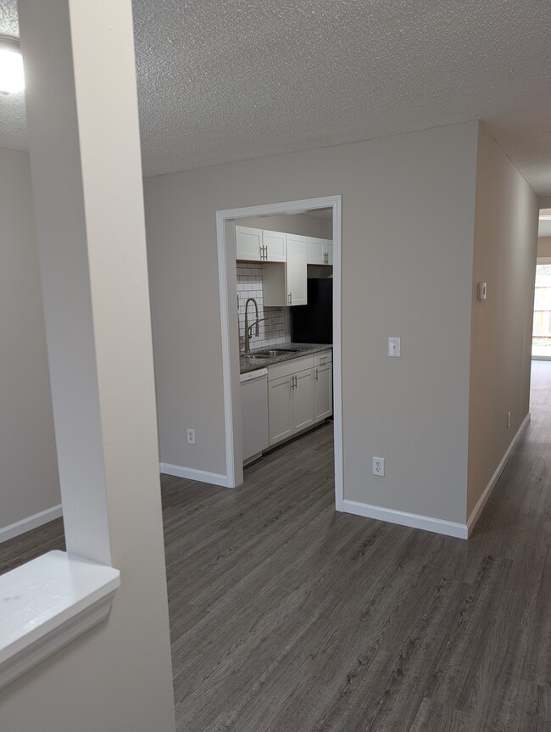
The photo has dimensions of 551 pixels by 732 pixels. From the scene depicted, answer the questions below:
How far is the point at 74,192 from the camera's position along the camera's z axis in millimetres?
946

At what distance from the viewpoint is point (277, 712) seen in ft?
6.64

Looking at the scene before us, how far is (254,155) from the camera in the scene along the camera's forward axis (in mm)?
3631

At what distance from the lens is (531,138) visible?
131 inches

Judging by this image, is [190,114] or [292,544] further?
[292,544]

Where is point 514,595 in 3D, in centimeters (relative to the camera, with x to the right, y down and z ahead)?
(123, 117, 272)

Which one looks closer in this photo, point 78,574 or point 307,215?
point 78,574

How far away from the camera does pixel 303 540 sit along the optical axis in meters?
3.36

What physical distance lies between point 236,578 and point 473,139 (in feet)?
9.06

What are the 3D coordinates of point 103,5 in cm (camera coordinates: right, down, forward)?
(-31, -65, 96)

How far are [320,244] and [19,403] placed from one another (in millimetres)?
3933

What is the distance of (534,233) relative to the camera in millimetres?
5516

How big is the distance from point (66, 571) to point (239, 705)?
1.42 metres

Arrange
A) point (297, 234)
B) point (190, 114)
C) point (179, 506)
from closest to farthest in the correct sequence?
point (190, 114) < point (179, 506) < point (297, 234)

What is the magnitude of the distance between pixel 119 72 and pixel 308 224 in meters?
5.48

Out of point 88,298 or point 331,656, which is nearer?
point 88,298

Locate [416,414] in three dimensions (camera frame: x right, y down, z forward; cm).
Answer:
(89, 31, 335)

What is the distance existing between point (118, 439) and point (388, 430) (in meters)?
2.67

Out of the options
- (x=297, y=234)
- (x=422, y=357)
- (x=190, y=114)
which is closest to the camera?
(x=190, y=114)

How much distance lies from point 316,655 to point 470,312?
199cm

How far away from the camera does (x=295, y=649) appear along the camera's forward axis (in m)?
2.38

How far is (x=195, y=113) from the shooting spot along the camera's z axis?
105 inches

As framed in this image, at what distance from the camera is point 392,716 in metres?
2.00
